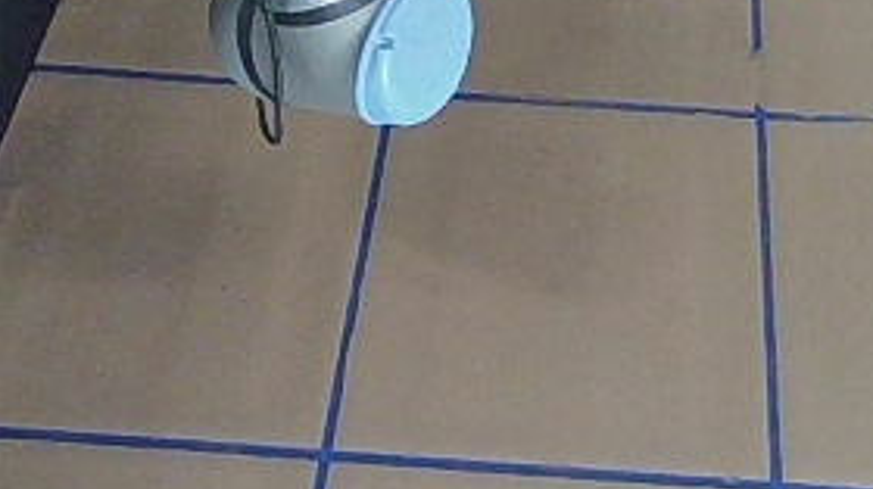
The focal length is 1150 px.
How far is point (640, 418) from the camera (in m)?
1.05
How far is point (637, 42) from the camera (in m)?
1.30
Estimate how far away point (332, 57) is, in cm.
80.3
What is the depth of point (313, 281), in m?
1.13
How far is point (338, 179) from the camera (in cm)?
119.4
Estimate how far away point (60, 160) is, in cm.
120.5
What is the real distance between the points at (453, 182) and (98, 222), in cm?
36.1
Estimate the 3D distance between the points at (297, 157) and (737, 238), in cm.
46.4
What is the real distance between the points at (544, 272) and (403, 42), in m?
0.40
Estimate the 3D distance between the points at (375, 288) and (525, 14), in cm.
38.1
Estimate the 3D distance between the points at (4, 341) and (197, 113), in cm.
30.1
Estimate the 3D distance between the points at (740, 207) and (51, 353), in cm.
68.5
